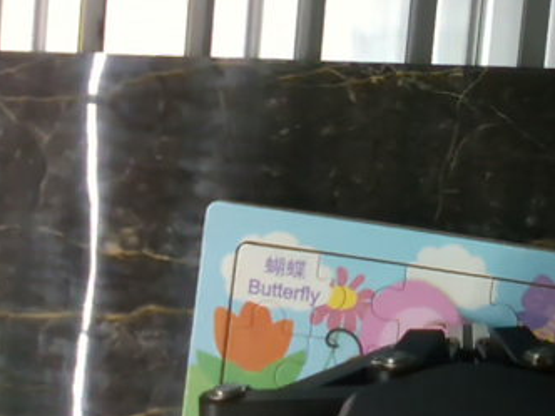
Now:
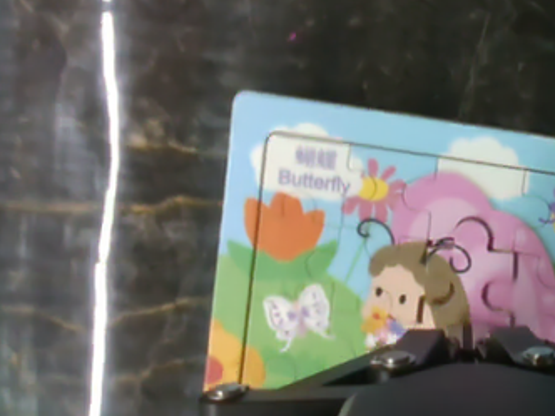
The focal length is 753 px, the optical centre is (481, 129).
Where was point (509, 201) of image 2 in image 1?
[476, 310]
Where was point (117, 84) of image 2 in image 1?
[97, 192]
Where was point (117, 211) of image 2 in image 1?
[93, 319]
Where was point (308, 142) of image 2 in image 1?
[278, 252]
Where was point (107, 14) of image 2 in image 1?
[90, 123]
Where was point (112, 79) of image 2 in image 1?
[93, 186]
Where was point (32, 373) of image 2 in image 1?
out of view
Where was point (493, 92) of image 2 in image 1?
[462, 201]
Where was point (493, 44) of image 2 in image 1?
[462, 153]
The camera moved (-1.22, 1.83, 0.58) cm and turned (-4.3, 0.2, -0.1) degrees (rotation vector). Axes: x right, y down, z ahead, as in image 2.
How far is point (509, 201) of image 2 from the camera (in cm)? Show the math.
Match in image 1: (476, 310)
Lens distortion: small
Without the rotation = (476, 310) rotated by (4.3, -0.2, 0.1) degrees = (473, 251)
Disparity in y = 251 − 201 = 50 px
Pixels from centre = 251 − 129 = 122 px
Depth = (focal length × move down − pixels from centre × move ahead) / disparity = (753 × 1.83 − 122 × 0.58) / 50 = (1377.99 − 70.76) / 50 = 1307.23 / 50 = 26.1 cm
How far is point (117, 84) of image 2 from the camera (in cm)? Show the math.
Match in image 1: (97, 192)
Lens distortion: small
Without the rotation = (97, 192) rotated by (4.3, -0.2, 0.1) degrees = (95, 135)
Disparity in y = 135 − 84 = 51 px
Pixels from centre = 135 − 129 = 6 px
Depth = (focal length × move down − pixels from centre × move ahead) / disparity = (753 × 1.83 − 6 × 0.58) / 51 = (1377.99 − 3.48) / 51 = 1374.51 / 51 = 27.0 cm
